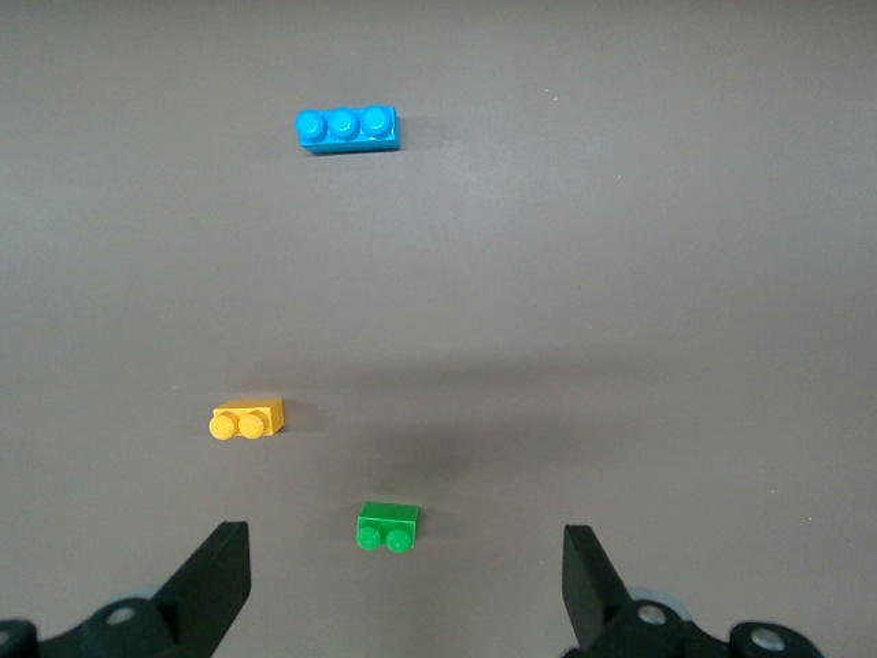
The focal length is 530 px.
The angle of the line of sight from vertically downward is 8 degrees.
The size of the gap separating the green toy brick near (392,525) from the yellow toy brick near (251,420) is 127 mm.
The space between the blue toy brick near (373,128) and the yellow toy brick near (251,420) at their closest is 263 mm.
